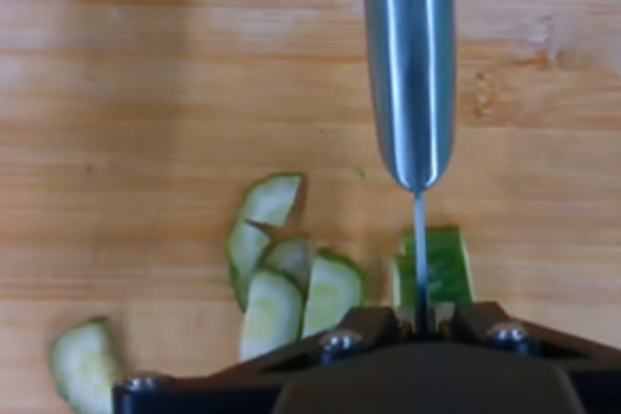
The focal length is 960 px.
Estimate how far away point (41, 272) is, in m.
0.32
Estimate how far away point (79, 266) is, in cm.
32.2
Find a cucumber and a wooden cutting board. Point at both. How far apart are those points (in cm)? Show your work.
Cucumber: pixel (81, 355), depth ~ 32.1 cm
Wooden cutting board: pixel (130, 75), depth ~ 32.3 cm
Difference in the image plane ~ 9.5 cm
Depth difference = 32.3 - 32.1 = 0.2 cm
Total distance = sqrt(difference in the image plane**2 + depth difference**2) = sqrt(9.5**2 + 0.2**2) = 9.5 cm
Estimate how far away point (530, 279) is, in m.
0.33
